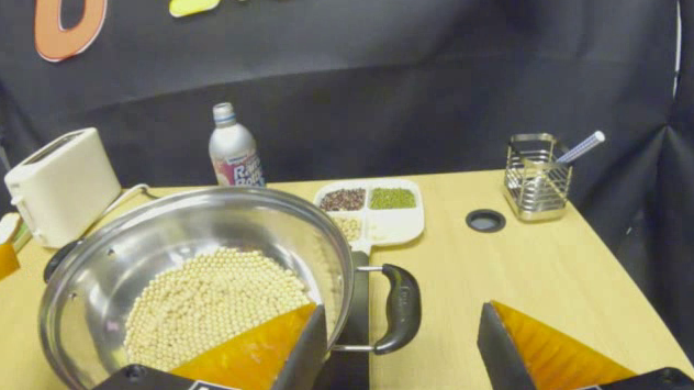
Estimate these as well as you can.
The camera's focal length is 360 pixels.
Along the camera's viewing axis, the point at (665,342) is 20.1 centimeters out.
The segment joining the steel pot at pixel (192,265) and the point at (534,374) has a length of 32.3 centimeters.
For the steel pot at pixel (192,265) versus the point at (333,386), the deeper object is the steel pot at pixel (192,265).
